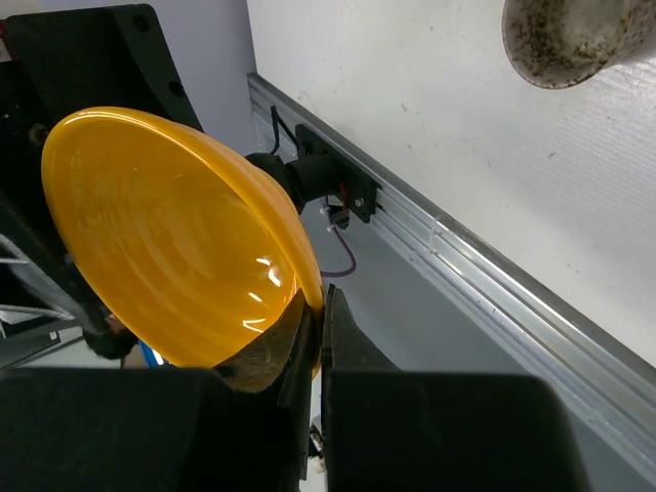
deeper of the grey-brown dish @ (564, 41) and the spot at pixel (504, 332): the spot at pixel (504, 332)
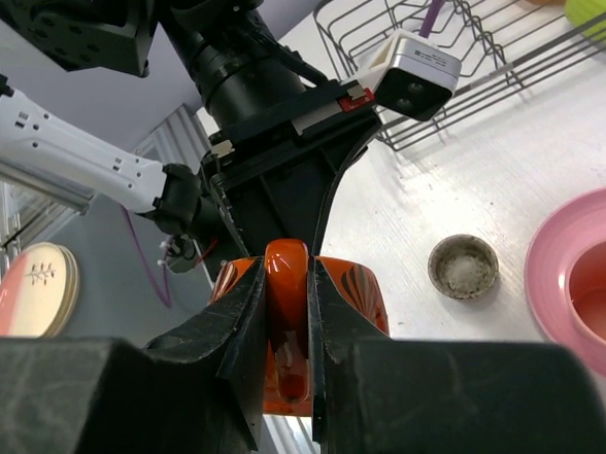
deeper of the orange handle @ (288, 271) and the spot at pixel (96, 205): the spot at pixel (96, 205)
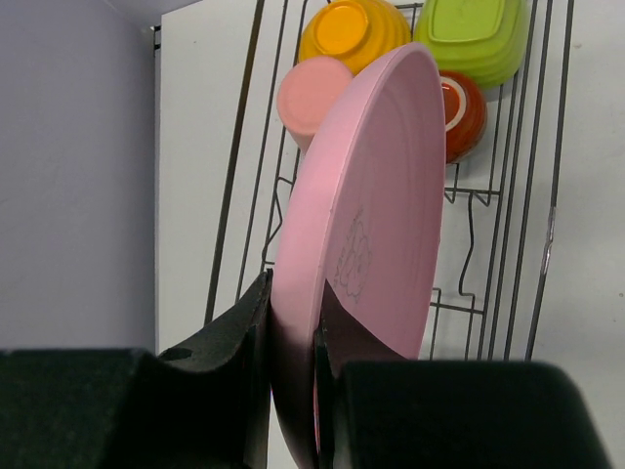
deeper of the spot at pixel (49, 192) and the pink plate @ (372, 243): the spot at pixel (49, 192)
